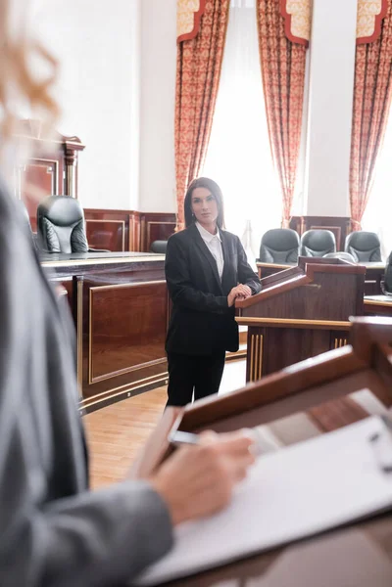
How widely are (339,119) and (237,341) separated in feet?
20.9

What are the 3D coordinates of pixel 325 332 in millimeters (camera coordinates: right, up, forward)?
(579, -173, 2668)

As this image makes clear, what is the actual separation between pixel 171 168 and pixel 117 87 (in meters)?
1.38

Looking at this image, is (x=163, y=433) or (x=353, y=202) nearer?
(x=163, y=433)

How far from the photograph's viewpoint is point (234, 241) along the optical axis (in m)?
2.89

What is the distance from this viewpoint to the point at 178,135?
28.2ft

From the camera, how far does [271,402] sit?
0.65m

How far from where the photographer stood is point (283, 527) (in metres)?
0.47

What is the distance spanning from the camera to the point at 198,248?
8.95 ft

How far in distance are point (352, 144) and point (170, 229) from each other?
285 centimetres

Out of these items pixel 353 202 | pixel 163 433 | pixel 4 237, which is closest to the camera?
pixel 4 237

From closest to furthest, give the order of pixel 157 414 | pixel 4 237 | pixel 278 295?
1. pixel 4 237
2. pixel 278 295
3. pixel 157 414

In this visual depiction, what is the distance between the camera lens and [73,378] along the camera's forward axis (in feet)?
1.77

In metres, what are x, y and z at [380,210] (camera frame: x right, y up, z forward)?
(2.64, 1.19, 8.56)

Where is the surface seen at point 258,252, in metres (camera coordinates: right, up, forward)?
(0.89, 0.58, 8.59)

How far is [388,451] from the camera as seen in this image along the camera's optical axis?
1.82 ft

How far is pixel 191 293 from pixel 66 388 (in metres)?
2.11

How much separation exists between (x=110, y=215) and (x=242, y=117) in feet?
7.81

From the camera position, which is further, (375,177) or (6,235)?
(375,177)

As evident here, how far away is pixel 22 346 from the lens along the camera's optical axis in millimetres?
422

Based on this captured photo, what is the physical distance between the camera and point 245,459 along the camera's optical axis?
0.54 metres

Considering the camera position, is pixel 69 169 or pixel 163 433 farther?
pixel 69 169

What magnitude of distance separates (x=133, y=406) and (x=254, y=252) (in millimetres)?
4840
